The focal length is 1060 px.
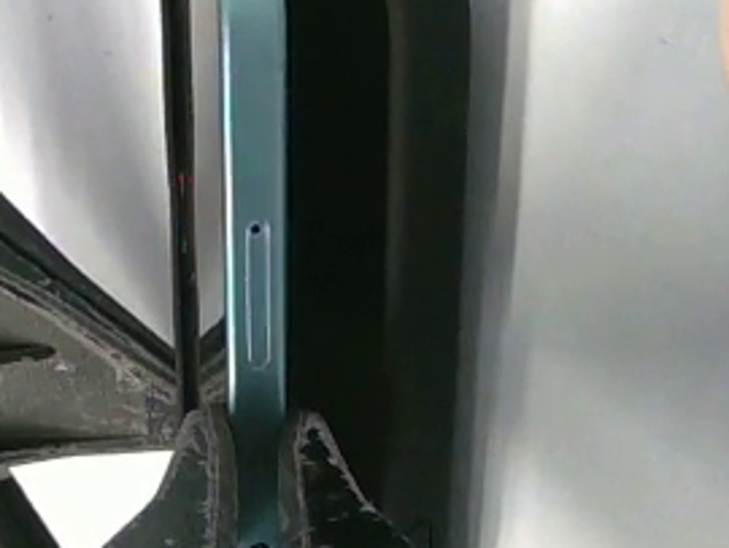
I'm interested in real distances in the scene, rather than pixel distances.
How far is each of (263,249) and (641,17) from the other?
0.167 feet

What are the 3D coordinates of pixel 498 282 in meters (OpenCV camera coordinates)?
(0.018, 0.001, 0.150)

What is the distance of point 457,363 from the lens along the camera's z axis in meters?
0.158

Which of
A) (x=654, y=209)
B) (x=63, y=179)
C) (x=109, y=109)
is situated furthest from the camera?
(x=63, y=179)

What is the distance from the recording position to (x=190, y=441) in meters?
0.128

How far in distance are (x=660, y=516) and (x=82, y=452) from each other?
12.6cm

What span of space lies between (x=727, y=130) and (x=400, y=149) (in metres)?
0.041

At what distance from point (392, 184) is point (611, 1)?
35mm

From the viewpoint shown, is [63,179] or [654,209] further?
[63,179]

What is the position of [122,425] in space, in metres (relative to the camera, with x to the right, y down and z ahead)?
(-0.050, 0.031, 0.215)

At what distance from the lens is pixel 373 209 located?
0.144m

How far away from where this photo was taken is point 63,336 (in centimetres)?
20.8

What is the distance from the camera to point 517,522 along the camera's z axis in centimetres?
15.6

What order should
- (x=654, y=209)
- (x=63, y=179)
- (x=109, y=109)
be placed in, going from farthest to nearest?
1. (x=63, y=179)
2. (x=109, y=109)
3. (x=654, y=209)

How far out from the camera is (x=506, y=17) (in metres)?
0.140

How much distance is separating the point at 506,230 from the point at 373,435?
0.115 feet

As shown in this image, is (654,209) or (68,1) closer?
(654,209)

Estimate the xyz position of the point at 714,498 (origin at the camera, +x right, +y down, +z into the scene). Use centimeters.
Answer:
(4.1, 2.7, 12.8)

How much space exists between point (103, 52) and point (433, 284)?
12.0 cm

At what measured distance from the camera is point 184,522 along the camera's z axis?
99 millimetres

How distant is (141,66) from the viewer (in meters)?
0.221

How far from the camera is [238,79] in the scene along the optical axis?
4.81 inches
